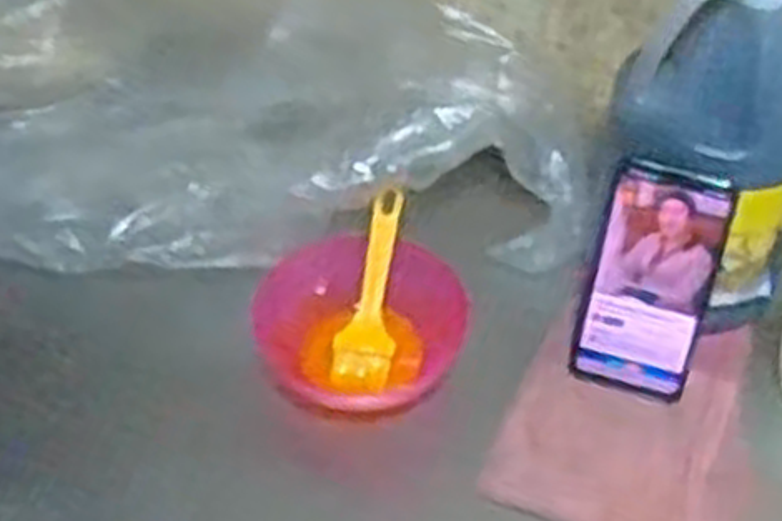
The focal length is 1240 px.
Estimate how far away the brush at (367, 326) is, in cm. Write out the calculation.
Opposite edges: (402, 190), (348, 392)
Physical size across the line of sight ≈ 14.5 cm
Size in pixels = √((402 − 348)² + (392 − 190)²) = 209 px
Distance from the camera = focal length × physical size / size in pixels = 1240 × 14.5 / 209 = 86.0 cm
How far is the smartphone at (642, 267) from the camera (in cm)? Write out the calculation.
Opposite edges: (680, 171), (620, 387)
Physical size across the line of sight ≈ 14.9 cm
Size in pixels = √((680 − 620)² + (387 − 171)²) = 224 px
Distance from the camera = focal length × physical size / size in pixels = 1240 × 14.9 / 224 = 82.5 cm
